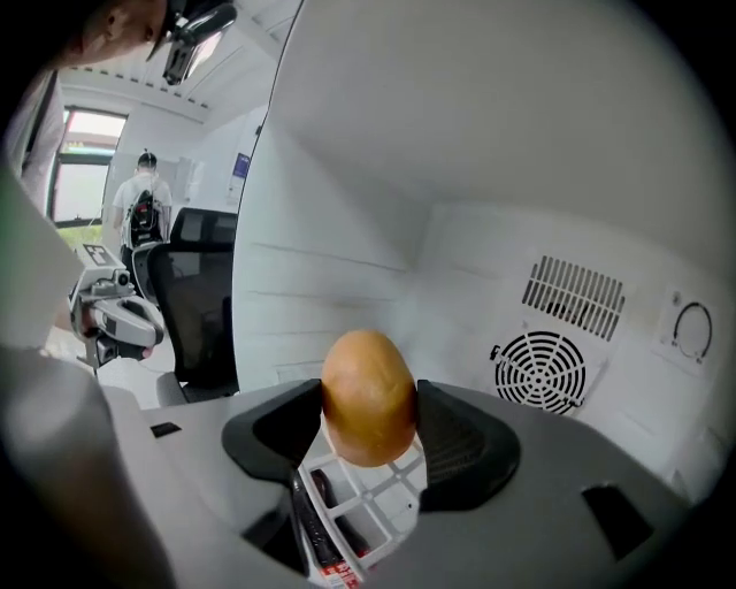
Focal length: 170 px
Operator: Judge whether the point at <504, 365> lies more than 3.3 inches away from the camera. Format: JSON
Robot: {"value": true}
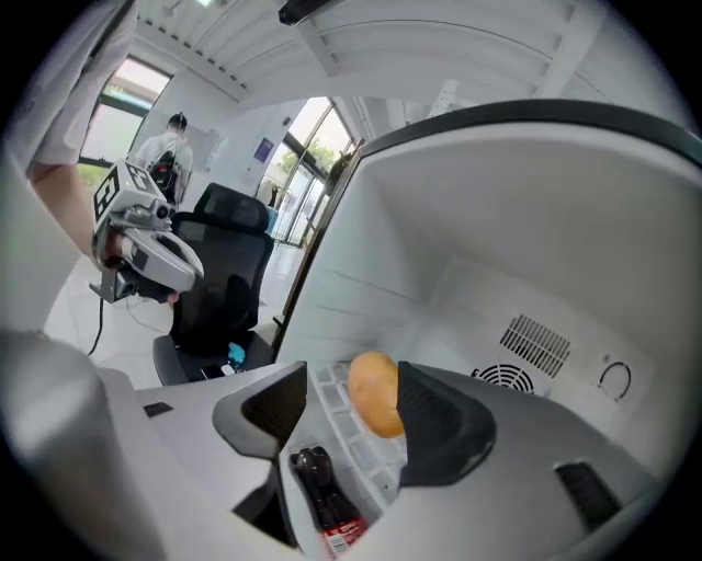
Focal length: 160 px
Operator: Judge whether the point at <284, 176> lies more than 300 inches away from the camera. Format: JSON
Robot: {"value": false}
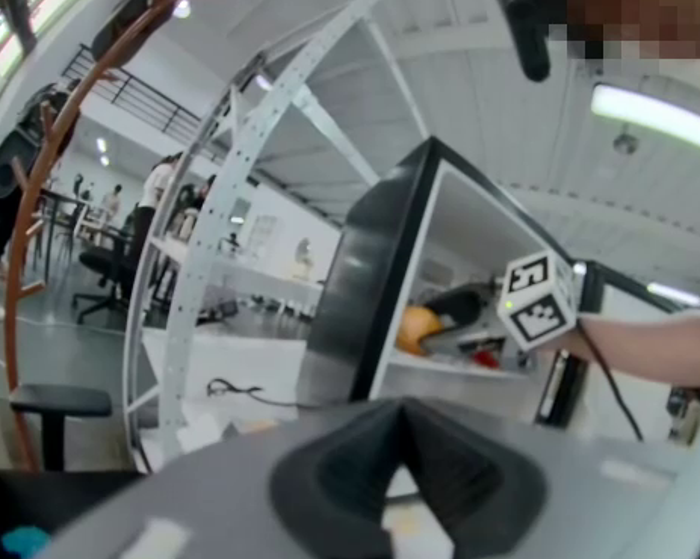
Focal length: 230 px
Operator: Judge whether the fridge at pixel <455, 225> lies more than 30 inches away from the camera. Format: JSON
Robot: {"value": false}
